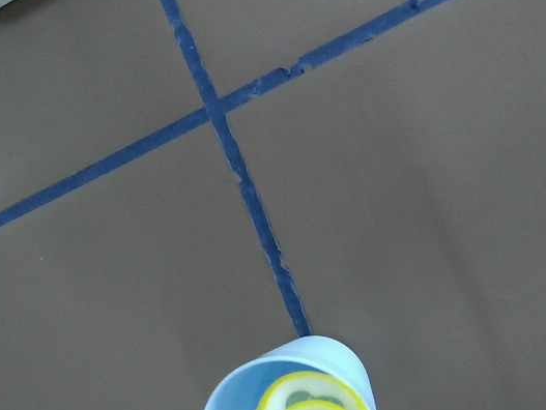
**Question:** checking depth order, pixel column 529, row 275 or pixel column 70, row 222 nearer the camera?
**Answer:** pixel column 529, row 275

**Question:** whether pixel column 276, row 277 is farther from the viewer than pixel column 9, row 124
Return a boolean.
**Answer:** false

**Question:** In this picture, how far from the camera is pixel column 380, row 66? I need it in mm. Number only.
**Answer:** 271

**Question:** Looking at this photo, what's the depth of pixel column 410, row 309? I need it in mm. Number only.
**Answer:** 262

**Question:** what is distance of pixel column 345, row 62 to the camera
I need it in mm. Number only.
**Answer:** 276

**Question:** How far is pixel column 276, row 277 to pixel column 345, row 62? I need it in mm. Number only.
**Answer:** 131

